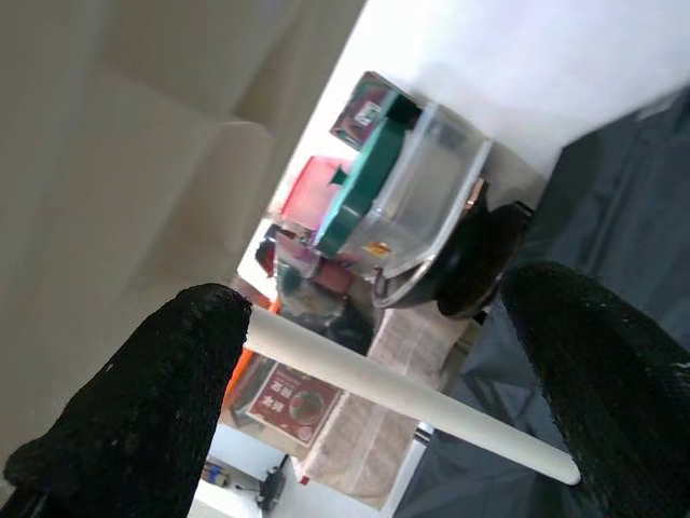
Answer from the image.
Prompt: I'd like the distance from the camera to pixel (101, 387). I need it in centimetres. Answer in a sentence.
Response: The depth of pixel (101, 387) is 6.1 cm.

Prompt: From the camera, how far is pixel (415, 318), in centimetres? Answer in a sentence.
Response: The distance from the camera to pixel (415, 318) is 111.4 cm.

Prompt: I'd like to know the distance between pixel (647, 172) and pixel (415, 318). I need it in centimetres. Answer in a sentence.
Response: The estimated distance from pixel (415, 318) to pixel (647, 172) is 66.0 cm.

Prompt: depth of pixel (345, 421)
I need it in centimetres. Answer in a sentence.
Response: The estimated depth of pixel (345, 421) from the camera is 105.5 cm.

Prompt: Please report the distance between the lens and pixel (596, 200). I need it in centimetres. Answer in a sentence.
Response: In camera coordinates, pixel (596, 200) has a depth of 60.5 cm.

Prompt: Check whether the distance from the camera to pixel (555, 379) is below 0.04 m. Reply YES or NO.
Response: NO.

